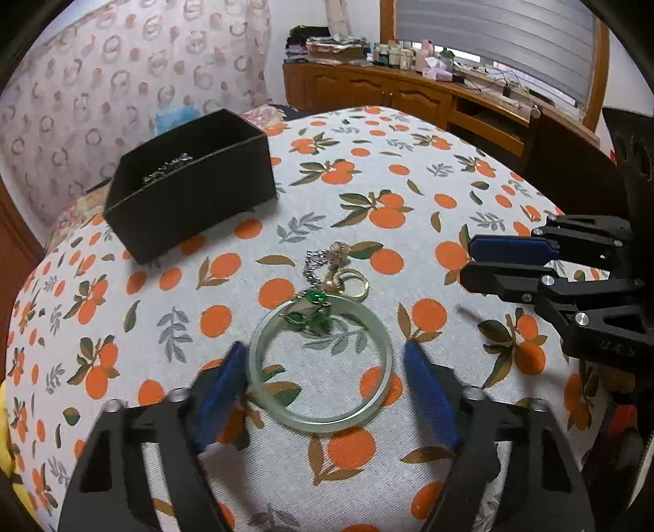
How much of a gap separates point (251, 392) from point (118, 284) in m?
0.143

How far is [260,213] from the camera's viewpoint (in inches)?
7.34

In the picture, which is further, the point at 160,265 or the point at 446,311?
the point at 160,265

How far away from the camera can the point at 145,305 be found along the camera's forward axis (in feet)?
0.456

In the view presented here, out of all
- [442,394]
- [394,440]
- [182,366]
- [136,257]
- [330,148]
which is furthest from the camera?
[330,148]

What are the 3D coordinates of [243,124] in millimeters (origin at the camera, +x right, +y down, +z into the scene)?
(-72, -133, 179)

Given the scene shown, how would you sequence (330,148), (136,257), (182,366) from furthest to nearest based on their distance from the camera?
(330,148)
(136,257)
(182,366)

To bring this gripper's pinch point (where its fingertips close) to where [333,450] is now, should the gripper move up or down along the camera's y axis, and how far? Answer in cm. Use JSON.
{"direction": "down", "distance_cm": 4.3}

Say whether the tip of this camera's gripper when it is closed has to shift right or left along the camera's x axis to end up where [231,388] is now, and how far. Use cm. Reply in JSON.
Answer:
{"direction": "left", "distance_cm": 4.0}

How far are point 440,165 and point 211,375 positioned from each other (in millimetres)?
275

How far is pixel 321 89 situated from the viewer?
147.1 cm

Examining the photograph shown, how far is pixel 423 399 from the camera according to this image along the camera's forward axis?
0.292ft

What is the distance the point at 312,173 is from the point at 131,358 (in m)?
0.209

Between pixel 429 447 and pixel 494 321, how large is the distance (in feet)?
0.280

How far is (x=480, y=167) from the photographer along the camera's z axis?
24.0 centimetres

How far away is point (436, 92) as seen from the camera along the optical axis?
0.897 m

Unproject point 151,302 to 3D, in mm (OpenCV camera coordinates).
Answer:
(-119, 16, 140)

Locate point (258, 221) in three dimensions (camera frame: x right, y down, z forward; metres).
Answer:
(-0.052, -0.043, 0.180)

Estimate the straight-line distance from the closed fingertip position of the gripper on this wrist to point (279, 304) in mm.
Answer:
35

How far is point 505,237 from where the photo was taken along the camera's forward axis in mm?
123

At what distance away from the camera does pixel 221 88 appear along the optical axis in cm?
141.6

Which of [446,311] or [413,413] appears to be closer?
[413,413]

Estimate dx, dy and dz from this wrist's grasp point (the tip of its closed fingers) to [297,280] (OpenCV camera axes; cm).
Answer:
(-1.8, -3.4, 1.9)

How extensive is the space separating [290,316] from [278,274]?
0.033 m

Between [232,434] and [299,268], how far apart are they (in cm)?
10.3

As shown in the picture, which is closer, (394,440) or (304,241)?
(394,440)

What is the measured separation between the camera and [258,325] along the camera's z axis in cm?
12.9
